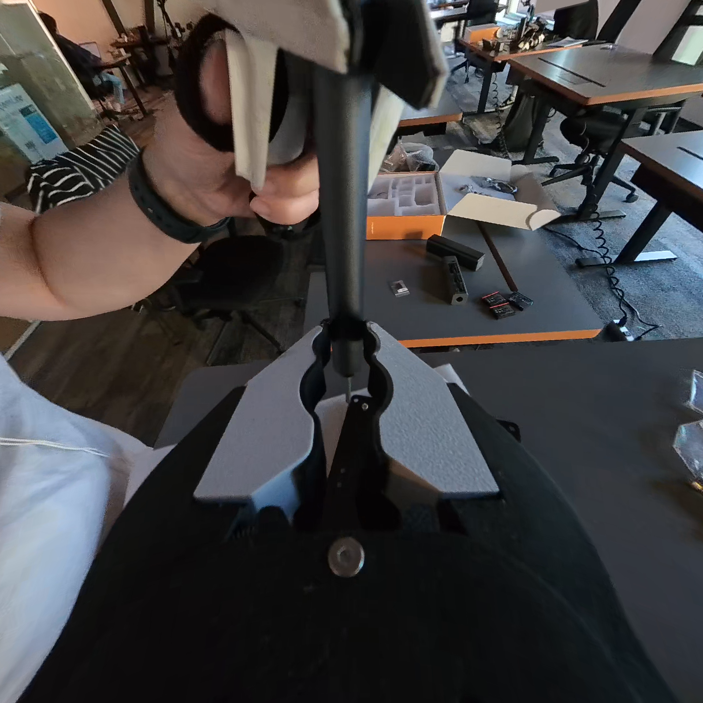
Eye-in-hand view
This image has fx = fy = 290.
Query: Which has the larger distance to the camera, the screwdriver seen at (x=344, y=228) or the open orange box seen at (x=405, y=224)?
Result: open orange box
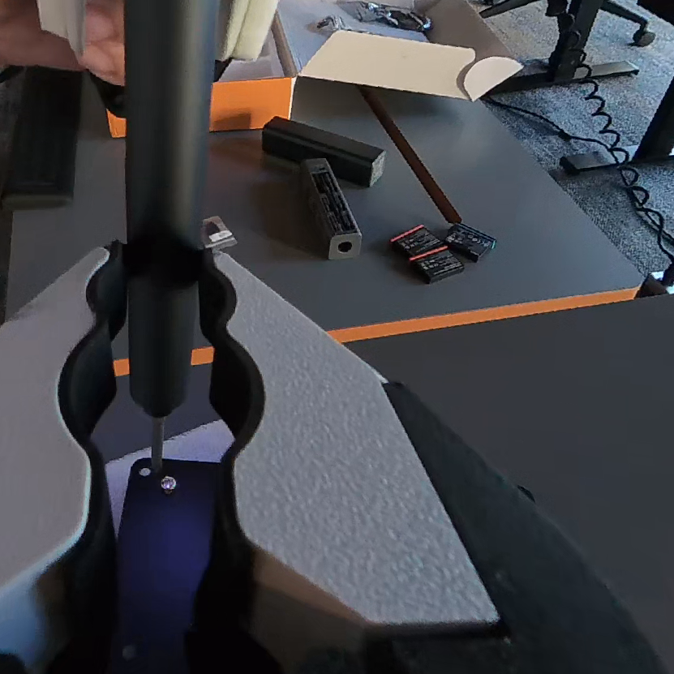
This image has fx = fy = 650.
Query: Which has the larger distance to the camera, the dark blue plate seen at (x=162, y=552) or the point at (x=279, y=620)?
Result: dark blue plate seen at (x=162, y=552)
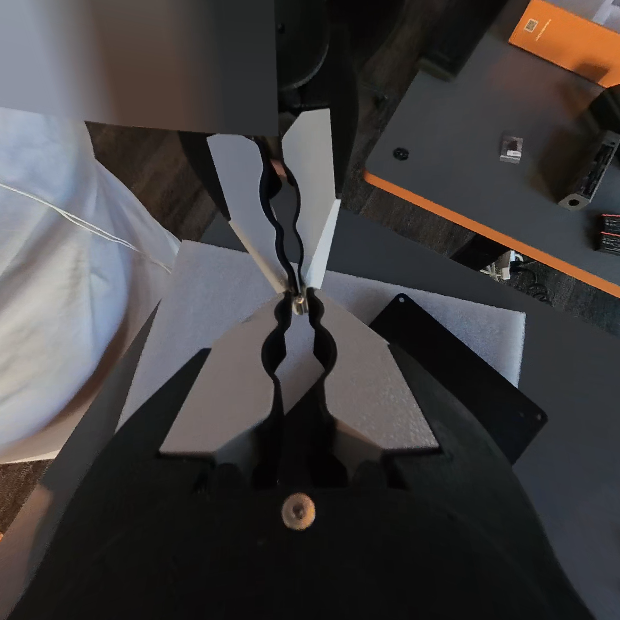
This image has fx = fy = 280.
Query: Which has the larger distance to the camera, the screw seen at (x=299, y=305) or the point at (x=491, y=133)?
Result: point at (x=491, y=133)
